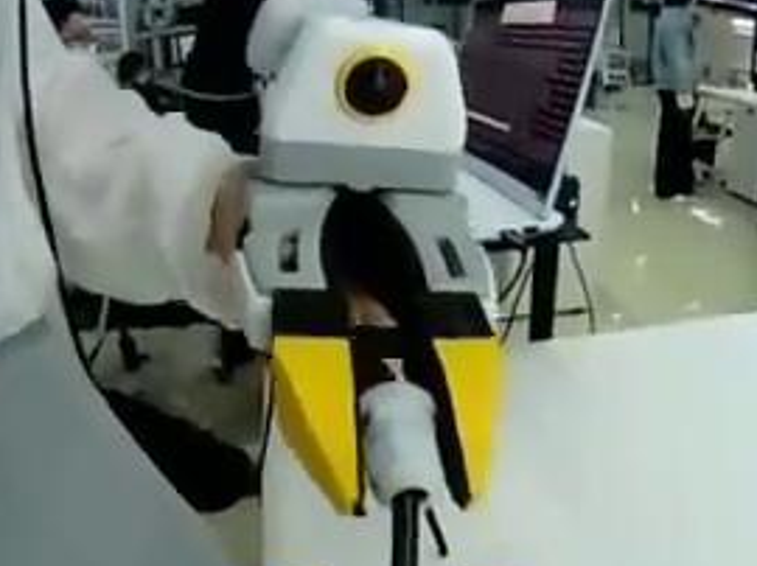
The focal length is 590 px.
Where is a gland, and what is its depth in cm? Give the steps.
Position in the image: (393, 435)
Edge pixels: (363, 450), (435, 437)
Size in pixels = √((435 − 363)² + (450 − 437)²) = 73 px
Real size ≈ 1.9 cm
Distance from the camera = focal length × real size / size in pixels = 590 × 1.9 / 73 = 15.4 cm
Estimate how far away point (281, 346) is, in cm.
16.3
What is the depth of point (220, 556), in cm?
35.7
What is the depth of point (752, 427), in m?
0.50
